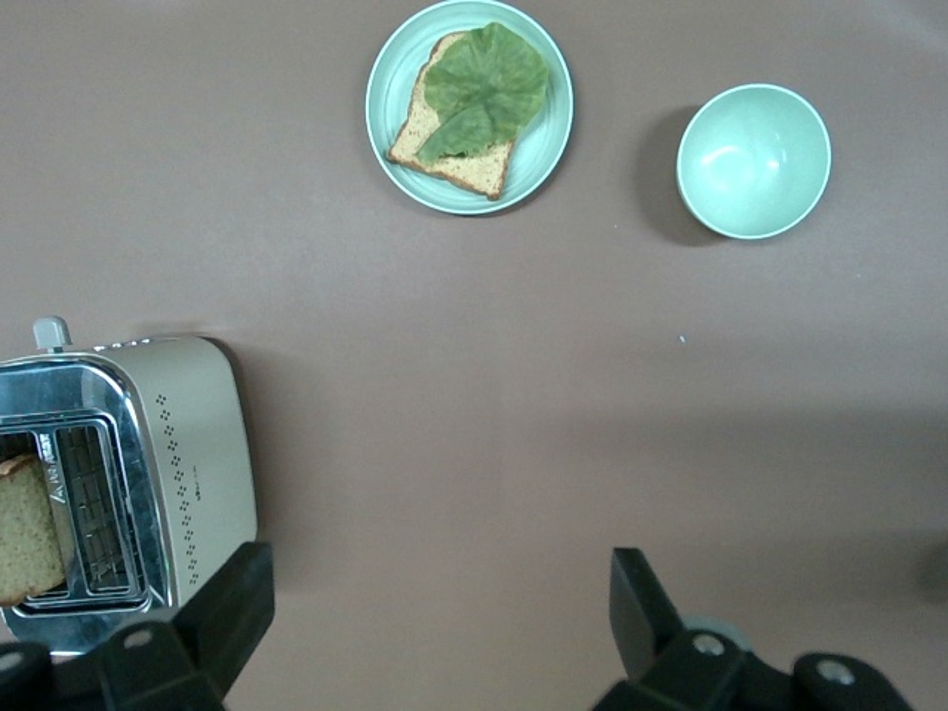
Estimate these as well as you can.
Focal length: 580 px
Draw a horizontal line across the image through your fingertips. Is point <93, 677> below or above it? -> below
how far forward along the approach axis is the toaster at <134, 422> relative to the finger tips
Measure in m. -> 0.279 m
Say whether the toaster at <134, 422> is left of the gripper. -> yep
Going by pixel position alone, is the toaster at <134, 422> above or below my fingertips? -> above
